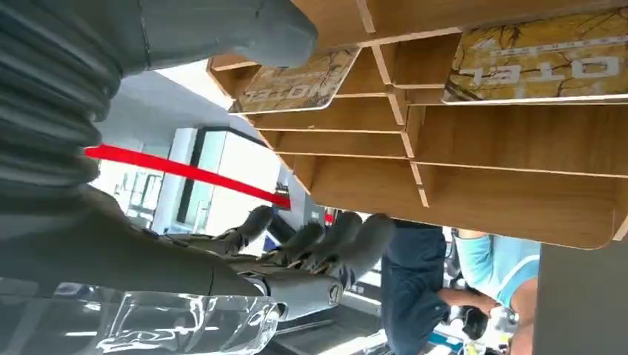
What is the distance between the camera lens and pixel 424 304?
5.203 feet

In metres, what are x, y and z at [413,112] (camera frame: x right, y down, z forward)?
(0.053, -0.036, 0.171)

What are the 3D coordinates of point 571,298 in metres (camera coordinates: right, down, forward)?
(0.208, 0.096, 0.257)

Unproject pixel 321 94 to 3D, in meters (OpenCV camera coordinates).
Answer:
(0.002, -0.032, 0.120)

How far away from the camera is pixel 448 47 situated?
0.449 feet

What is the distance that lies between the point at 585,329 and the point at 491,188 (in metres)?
0.15

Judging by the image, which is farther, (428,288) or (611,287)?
(428,288)

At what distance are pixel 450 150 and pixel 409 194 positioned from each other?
0.07 m

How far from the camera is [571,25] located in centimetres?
9.2

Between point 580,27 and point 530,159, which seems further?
point 530,159

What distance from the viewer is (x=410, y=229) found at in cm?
162.9

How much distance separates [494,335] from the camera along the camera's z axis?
1682 mm

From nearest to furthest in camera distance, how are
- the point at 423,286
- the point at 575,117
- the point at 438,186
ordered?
the point at 575,117 → the point at 438,186 → the point at 423,286

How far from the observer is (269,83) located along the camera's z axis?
14.4 cm

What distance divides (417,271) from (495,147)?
5.226ft

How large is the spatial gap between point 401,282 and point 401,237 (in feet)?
0.75

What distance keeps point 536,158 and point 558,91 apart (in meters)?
0.09

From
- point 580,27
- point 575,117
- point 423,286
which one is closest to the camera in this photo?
point 580,27

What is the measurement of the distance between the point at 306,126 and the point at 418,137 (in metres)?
0.07

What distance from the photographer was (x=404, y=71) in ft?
0.47

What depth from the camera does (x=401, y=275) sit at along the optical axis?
163.1cm

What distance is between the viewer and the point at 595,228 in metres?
0.17

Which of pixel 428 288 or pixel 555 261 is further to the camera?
pixel 428 288
